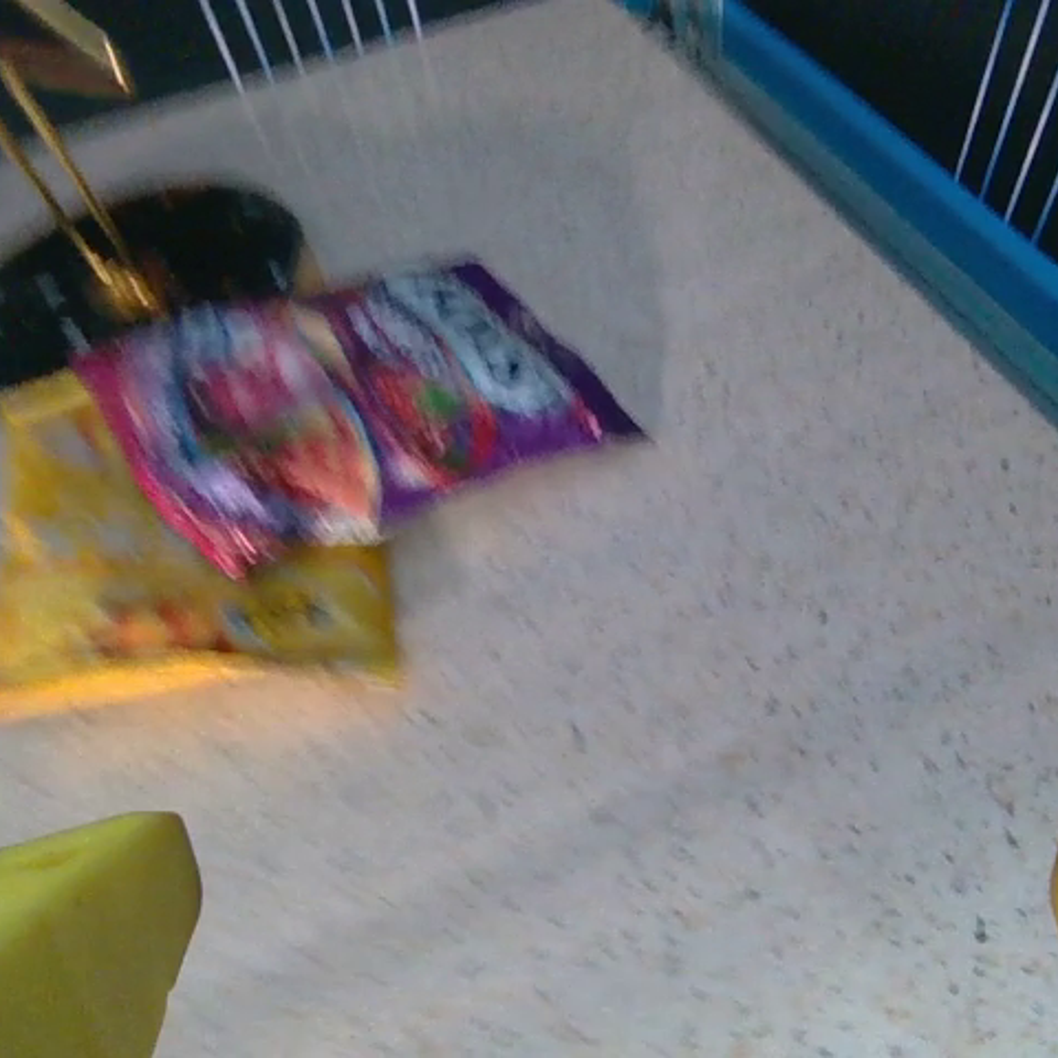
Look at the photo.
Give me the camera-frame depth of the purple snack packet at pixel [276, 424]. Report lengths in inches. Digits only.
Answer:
10.9
